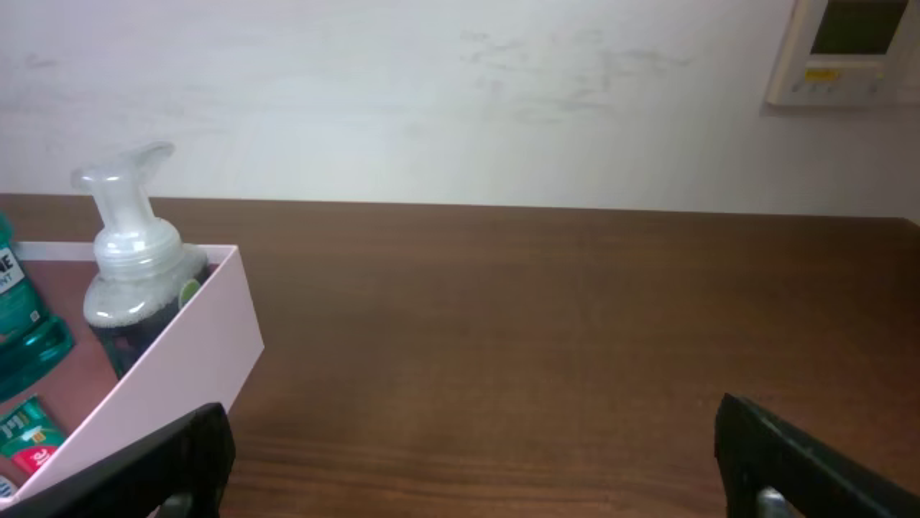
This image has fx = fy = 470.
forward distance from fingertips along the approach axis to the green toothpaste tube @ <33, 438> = 13.1 centimetres
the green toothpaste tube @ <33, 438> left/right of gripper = left
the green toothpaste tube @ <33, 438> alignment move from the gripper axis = 25.0 centimetres to the left, then 14.0 centimetres down
